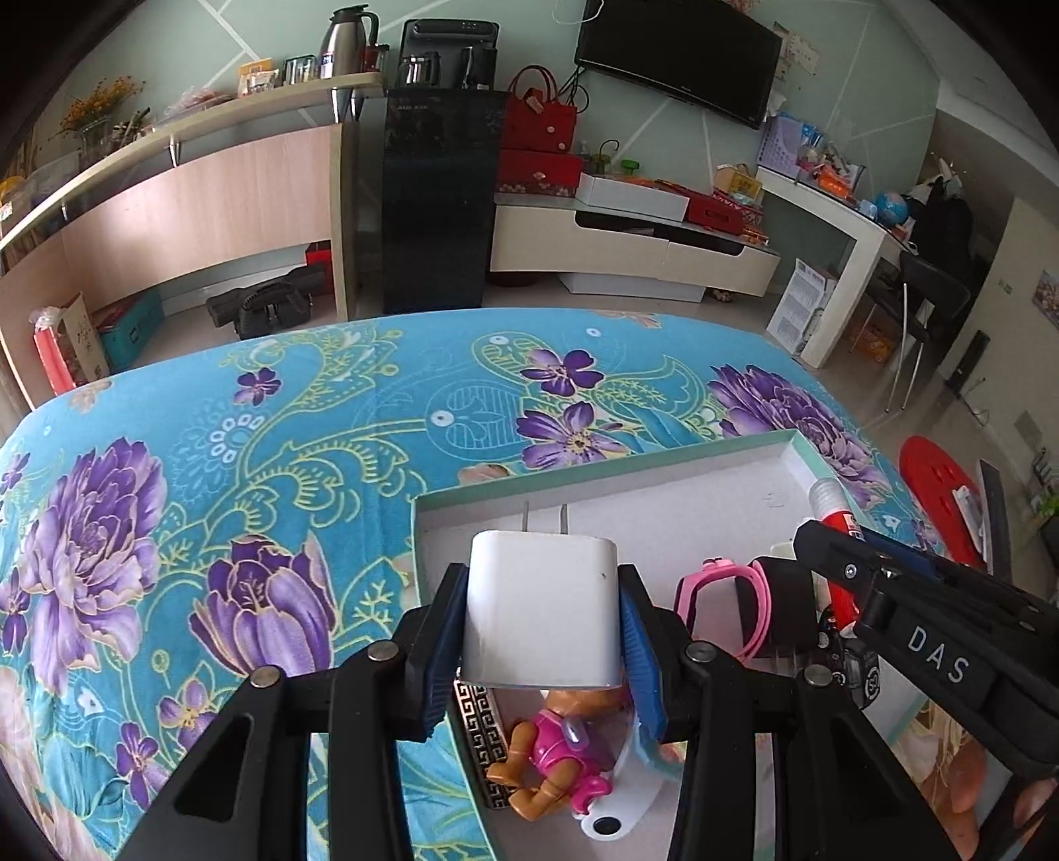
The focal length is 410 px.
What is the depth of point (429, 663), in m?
0.07
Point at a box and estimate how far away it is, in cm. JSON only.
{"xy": [612, 193], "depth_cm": 113.8}
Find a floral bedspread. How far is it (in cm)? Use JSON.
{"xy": [207, 515], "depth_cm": 19.0}
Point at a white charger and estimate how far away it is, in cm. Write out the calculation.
Location: (542, 593)
Edges: (466, 607), (618, 612)
Apparent span = sqrt((618 - 466)^2 + (612 - 607)^2) = 152 px
Real span ≈ 3.9 cm
Distance from the camera = focal length * real span / apparent span = 410 * 3.9 / 152 = 10.5 cm
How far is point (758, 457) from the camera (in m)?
0.28
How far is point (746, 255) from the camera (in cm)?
140.6
